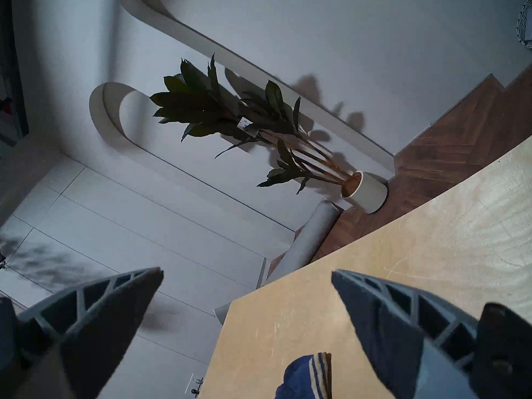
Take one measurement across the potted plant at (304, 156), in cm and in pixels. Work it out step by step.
Actual span ≈ 147.0 cm
Edge pixels: (167, 76), (383, 202)
Span in the image = sqrt((383 - 167)^2 + (202 - 76)^2) = 250 px
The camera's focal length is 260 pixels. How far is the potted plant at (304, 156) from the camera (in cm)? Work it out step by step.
Distance from the camera = focal length * actual span / span in the image = 260 * 147.0 / 250 = 152.9 cm
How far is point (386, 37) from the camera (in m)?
1.290
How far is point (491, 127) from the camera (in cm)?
108.2
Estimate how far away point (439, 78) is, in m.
1.336
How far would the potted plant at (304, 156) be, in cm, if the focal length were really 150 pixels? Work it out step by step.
Distance from the camera = focal length * actual span / span in the image = 150 * 147.0 / 250 = 88.2 cm
